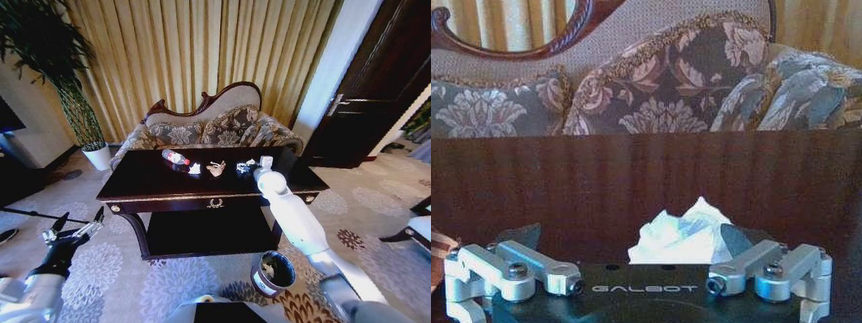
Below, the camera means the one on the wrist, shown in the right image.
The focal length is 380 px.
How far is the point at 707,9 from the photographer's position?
146.3 centimetres

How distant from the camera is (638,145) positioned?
1.453ft

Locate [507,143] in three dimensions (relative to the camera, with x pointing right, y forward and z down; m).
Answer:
(-0.166, 0.444, -0.021)

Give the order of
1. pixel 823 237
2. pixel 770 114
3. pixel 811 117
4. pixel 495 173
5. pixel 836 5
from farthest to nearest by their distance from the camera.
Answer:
pixel 836 5
pixel 770 114
pixel 811 117
pixel 495 173
pixel 823 237

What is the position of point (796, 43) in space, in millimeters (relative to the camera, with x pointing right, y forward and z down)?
(845, 2201, -671)

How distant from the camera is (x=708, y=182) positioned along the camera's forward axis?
370mm

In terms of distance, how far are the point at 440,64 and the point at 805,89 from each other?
131.7 centimetres

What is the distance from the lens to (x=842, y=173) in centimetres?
39.1

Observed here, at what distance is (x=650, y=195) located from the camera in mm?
350

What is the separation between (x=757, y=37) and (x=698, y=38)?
20.9 cm

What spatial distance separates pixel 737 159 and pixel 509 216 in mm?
237

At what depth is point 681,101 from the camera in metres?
1.354

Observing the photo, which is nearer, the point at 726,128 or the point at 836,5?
the point at 726,128

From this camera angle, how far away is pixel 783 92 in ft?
3.316

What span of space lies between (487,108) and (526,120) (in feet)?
0.488

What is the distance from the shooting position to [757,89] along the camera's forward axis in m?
1.086

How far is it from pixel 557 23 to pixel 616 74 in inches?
33.98

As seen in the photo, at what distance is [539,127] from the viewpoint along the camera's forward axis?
4.464 feet

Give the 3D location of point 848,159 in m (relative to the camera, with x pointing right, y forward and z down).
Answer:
(0.211, 0.419, -0.003)

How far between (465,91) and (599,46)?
544 mm

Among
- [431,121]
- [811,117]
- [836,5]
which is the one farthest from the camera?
[836,5]

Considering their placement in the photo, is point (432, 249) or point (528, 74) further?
point (528, 74)

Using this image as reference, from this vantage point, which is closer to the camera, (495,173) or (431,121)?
(495,173)
